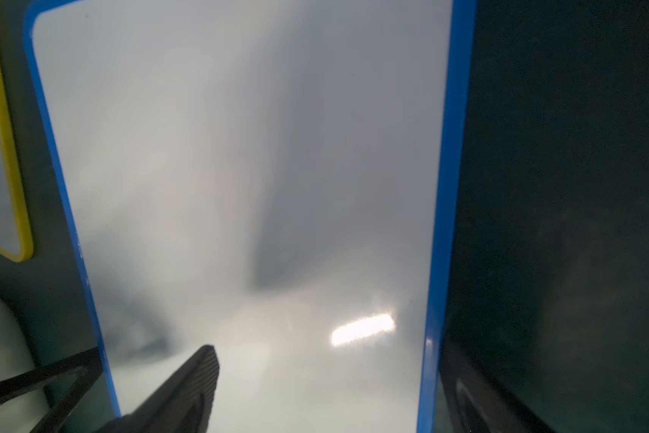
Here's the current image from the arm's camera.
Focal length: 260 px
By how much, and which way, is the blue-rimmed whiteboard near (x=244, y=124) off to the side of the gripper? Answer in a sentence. With respect to the gripper tips, the lateral displacement of the blue-rimmed whiteboard near (x=244, y=124) is 32 mm left.
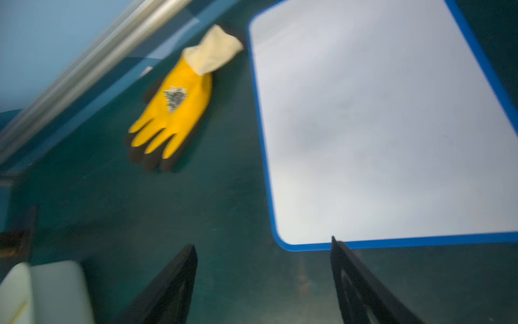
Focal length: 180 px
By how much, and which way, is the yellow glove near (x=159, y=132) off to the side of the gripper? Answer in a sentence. With respect to the gripper tips, the lateral displacement of the yellow glove near (x=159, y=132) is 159 mm left.
